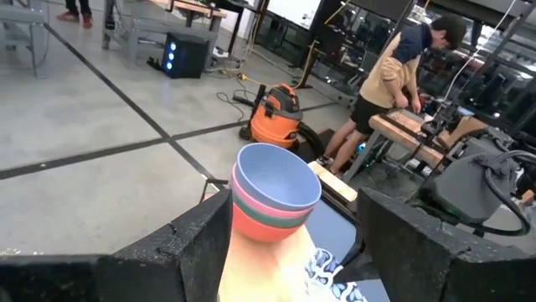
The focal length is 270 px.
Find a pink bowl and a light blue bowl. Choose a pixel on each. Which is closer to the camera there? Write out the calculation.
Pink bowl: pixel (266, 210), depth ≈ 38.6 cm
Light blue bowl: pixel (276, 177), depth ≈ 48.1 cm
Comparison: 38.6 < 48.1
Answer: pink bowl
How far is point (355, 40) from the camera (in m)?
3.775
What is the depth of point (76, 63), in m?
2.647
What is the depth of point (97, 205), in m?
1.462
